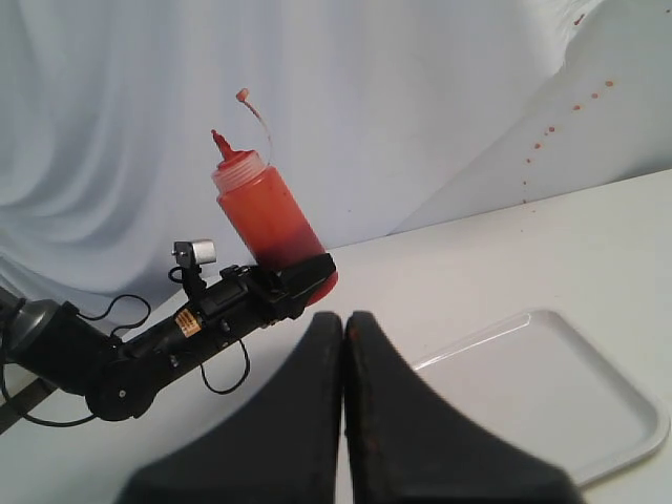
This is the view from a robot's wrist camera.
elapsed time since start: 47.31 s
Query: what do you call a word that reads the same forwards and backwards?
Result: it's called a palindrome.
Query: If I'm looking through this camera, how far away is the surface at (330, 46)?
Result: Approximately 78 cm
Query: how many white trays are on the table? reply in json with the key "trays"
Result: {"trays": 1}
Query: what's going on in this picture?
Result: a black robot arm is gripping a tilted red squeeze bottle over a white table with a shallow white tray on it, in front of a pale curtain with red splatters.
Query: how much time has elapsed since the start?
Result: 47.31 s
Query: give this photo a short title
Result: robot arm with squeeze bottle
